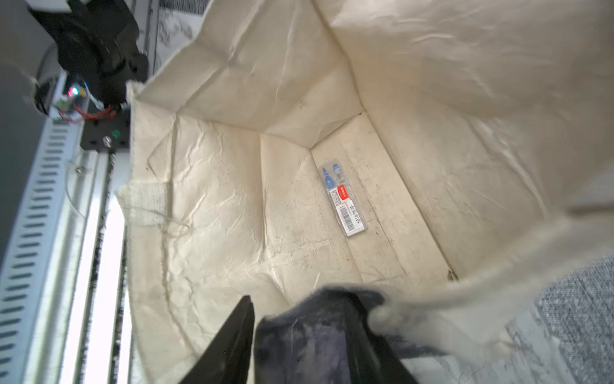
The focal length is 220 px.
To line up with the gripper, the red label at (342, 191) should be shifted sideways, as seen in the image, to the left.
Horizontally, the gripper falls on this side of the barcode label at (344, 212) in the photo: left
